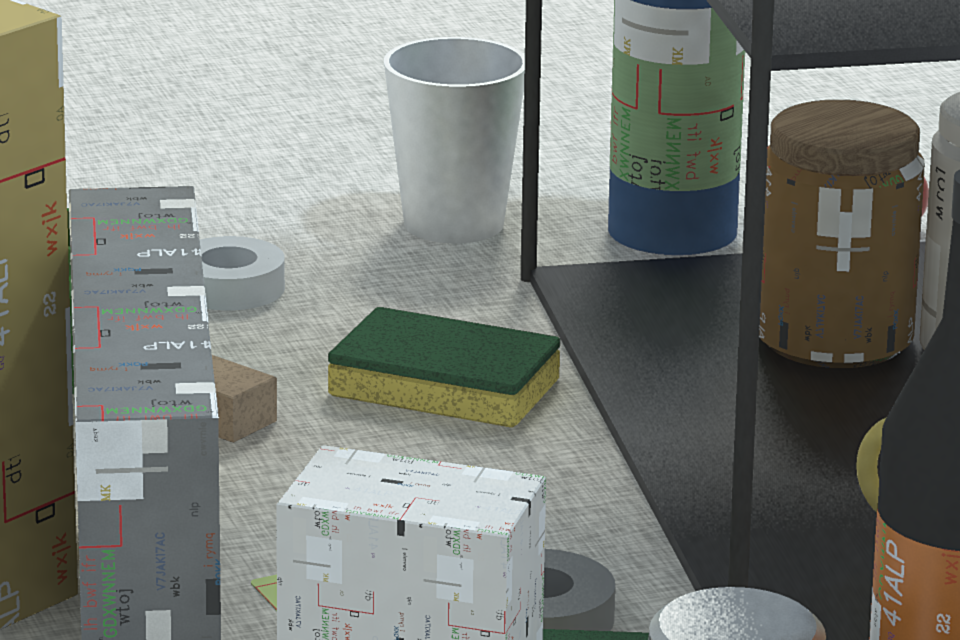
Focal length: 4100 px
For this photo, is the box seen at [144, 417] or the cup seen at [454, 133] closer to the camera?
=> The box.
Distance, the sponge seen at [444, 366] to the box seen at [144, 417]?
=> 45 cm.
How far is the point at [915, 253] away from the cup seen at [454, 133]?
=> 29 cm.
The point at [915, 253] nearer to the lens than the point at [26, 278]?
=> No.
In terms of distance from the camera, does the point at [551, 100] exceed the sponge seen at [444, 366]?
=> Yes.
